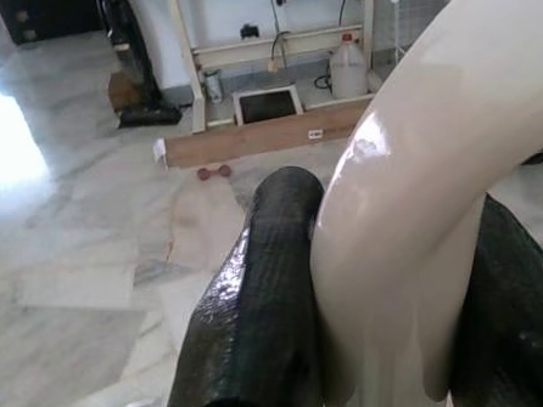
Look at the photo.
Q: Okay, the spot at x=157, y=346 versus the spot at x=447, y=352: which one's closer to the camera?
A: spot at x=447, y=352
Q: When you look at this photo, can you tell me which of the two, the spot at x=499, y=130 or the spot at x=22, y=318, is positioned farther away from the camera that took it?
A: spot at x=22, y=318
Q: camera to the spot at x=117, y=332 distance pls
Give it in mm. Roughly is fine. Leave out the unit.
A: 1099
Q: What depth does the camera see the spot at x=15, y=338 at? Give it in mm. Roughly is fine. Leave out the unit.
A: 1139
Q: Guess how far the spot at x=12, y=366 is from the lens. Give it in mm. Roughly is fine. Leave out the unit.
A: 1074
Q: Not the pixel distance, the real one: how far is the spot at x=12, y=366 from the spot at x=117, y=332? Give it in mm. Roughly is fine. Leave out the unit.
A: 214
